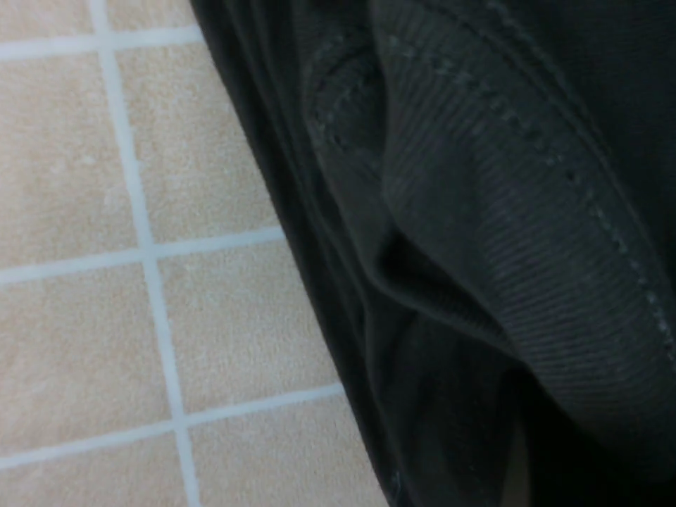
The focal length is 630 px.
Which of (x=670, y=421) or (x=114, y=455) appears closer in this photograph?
(x=670, y=421)

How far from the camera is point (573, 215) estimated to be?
88mm

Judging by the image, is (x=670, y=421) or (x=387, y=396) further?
(x=387, y=396)

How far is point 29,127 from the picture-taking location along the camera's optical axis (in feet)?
0.368

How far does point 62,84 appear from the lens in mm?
112

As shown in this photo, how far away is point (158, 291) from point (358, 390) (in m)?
0.048

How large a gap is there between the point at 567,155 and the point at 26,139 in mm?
90

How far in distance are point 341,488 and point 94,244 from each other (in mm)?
83

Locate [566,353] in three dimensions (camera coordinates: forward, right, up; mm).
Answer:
(89, 31, -14)

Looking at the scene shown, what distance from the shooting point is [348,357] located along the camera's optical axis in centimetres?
13.8

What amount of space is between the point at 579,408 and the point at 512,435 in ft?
0.067

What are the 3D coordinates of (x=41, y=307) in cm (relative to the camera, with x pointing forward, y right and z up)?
(12.2, -5.7, -1.0)

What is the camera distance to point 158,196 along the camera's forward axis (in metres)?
0.122

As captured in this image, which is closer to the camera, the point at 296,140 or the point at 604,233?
the point at 604,233

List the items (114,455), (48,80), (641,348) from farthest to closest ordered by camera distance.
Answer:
(114,455), (48,80), (641,348)

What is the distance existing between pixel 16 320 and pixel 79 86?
1.82 inches

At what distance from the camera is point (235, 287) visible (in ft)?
0.434

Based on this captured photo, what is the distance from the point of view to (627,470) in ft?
0.289

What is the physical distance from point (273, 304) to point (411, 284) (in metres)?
0.038

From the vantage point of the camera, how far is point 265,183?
4.89 inches

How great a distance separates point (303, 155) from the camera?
121 millimetres

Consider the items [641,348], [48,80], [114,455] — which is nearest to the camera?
[641,348]

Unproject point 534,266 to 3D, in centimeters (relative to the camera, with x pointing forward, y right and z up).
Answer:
(8.9, 2.7, -0.2)
